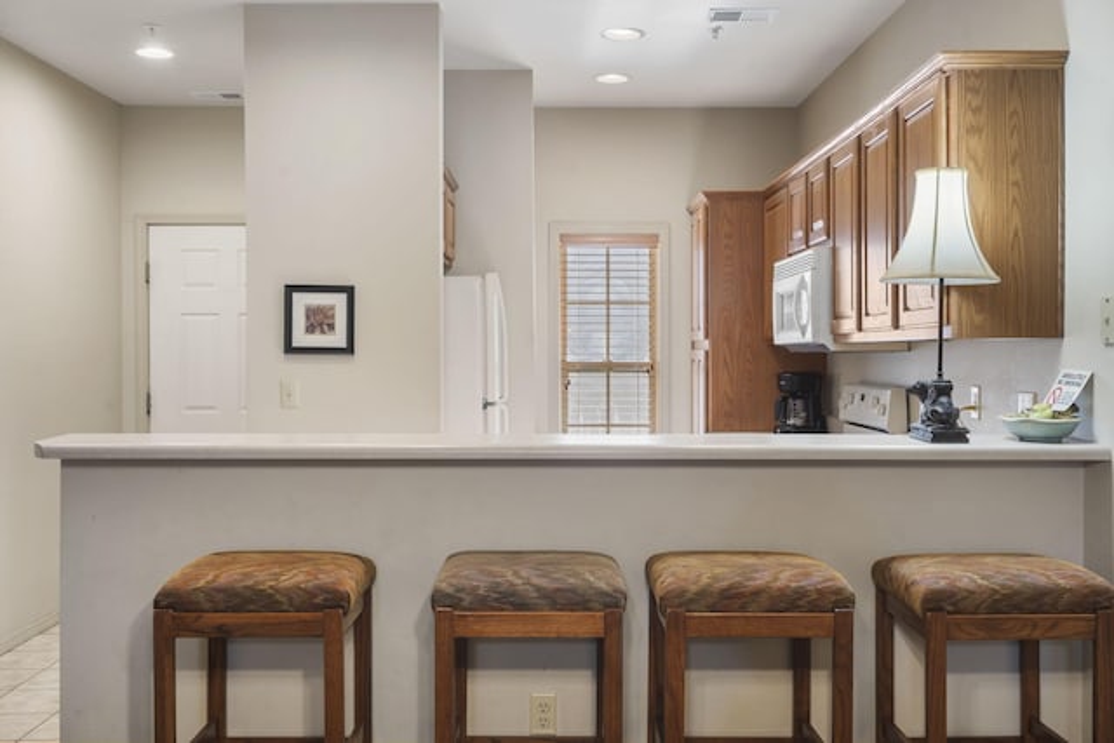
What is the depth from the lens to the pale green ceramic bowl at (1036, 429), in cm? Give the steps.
Edge pixels: (1001, 419), (1080, 422)
Real size across the line of sight ~ 19.8 cm
Size in pixels = sqrt((1080 - 1001)**2 + (422 - 419)**2) = 79 px
Focal length ~ 970 px
Distance from the camera = focal length * real size / size in pixels = 970 * 19.8 / 79 = 243.1 cm
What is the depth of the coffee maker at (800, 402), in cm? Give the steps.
Edge pixels: (801, 371), (801, 433)
Real size across the line of sight ~ 31.4 cm
Size in pixels = 433 - 371 = 62 px
Distance from the camera = focal length * real size / size in pixels = 970 * 31.4 / 62 = 491.3 cm
